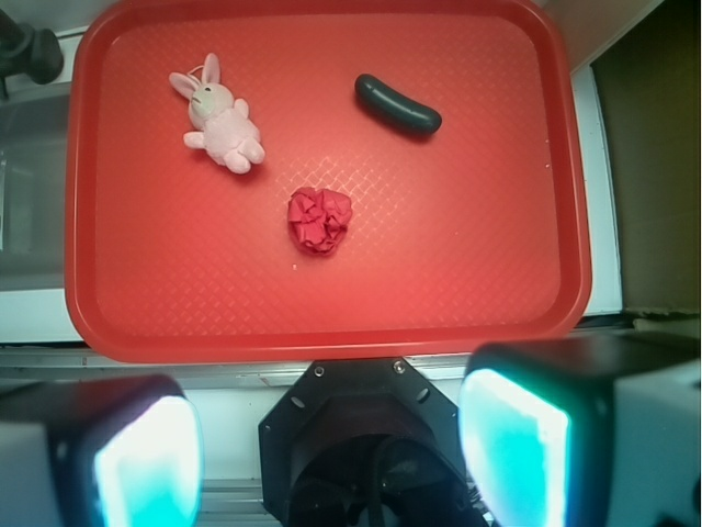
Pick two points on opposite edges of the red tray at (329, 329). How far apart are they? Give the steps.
Real size ≈ 40.5 cm
Edge pixels: (68, 181), (582, 181)
Apparent size = 582 - 68 = 514 px
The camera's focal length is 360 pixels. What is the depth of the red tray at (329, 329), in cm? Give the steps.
Depth = focal length × real size / apparent size = 360 × 40.5 / 514 = 28.4 cm
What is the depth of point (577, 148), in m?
0.277
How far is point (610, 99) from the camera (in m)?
0.283
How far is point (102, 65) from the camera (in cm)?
28.4
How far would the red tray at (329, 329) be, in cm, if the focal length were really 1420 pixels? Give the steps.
Depth = focal length × real size / apparent size = 1420 × 40.5 / 514 = 111.9 cm
